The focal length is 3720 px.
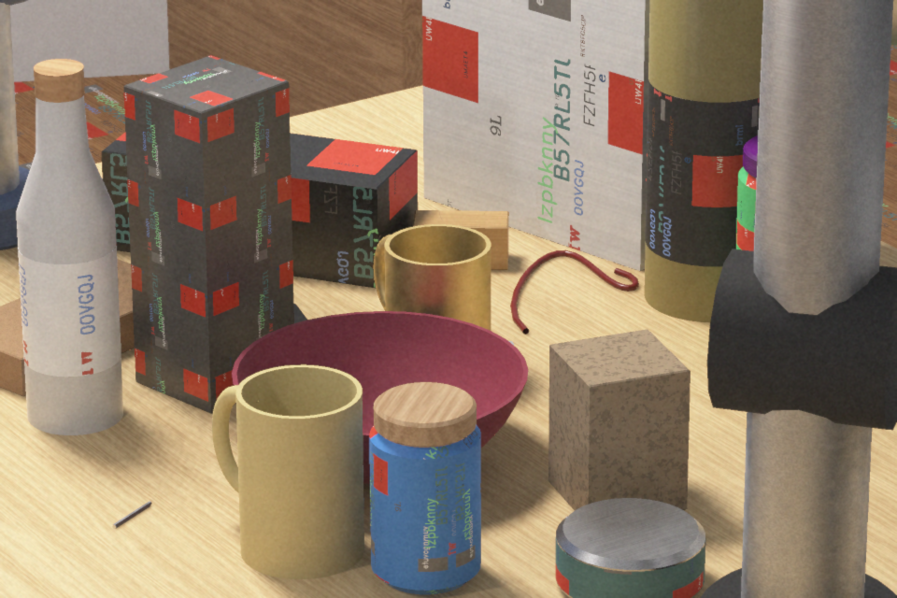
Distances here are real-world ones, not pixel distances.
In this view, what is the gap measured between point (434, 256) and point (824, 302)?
1.696 feet

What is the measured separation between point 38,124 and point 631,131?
45.0 cm

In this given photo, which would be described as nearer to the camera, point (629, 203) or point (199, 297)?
point (199, 297)

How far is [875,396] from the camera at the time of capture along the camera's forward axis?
1.915 metres

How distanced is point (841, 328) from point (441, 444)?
0.874ft

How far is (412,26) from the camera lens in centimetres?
450.9

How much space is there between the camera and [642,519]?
6.946 feet

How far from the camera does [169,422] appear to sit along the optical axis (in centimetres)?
231.7

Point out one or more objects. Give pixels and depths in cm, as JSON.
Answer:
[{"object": "box", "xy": [206, 222], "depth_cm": 227.6}]

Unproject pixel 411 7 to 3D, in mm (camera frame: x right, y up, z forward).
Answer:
(-45, 352, 4499)

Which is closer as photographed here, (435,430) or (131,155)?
(435,430)

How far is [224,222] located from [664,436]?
31.3 cm

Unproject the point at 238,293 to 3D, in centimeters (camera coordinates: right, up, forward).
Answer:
(-13.1, 0.3, 231.5)

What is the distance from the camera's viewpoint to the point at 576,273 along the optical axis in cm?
253.0

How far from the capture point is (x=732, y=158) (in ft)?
7.900

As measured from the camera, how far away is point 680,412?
2176mm

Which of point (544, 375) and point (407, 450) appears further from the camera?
point (544, 375)

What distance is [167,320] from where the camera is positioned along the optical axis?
2.329 m
